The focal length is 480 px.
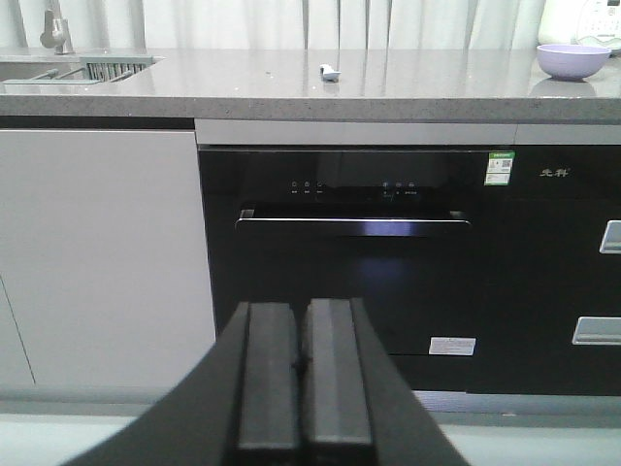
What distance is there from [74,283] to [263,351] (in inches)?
42.31

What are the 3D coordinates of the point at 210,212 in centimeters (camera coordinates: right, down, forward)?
(-17.6, -0.3, 95.2)

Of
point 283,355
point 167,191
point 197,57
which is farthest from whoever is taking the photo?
point 197,57

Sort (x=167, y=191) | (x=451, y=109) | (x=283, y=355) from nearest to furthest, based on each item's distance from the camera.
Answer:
(x=283, y=355)
(x=451, y=109)
(x=167, y=191)

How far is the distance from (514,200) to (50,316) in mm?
1019

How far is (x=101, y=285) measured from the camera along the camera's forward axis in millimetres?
1045

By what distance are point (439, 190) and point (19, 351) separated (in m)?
1.02

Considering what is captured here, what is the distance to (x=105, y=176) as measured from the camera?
931 millimetres

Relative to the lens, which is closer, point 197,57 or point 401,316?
point 401,316

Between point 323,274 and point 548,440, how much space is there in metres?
0.68

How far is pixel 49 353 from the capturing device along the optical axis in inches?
44.90

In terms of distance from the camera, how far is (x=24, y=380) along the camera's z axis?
46.68 inches

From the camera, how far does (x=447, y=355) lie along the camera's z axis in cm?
110.1

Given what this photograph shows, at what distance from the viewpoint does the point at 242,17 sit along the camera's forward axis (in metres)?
1.41

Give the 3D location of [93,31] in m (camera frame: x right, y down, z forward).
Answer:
(-0.622, -0.554, 1.468)

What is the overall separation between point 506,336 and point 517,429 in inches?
10.38

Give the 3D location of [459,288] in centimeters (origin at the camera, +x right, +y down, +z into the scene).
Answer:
(34.0, 15.9, 101.9)

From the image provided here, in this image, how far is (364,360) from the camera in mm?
90

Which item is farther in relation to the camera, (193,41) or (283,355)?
(193,41)

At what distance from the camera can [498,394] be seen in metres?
1.16

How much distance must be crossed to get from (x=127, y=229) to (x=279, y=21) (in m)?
0.79

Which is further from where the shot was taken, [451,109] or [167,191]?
[167,191]

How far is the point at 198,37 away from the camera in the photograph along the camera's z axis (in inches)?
56.63
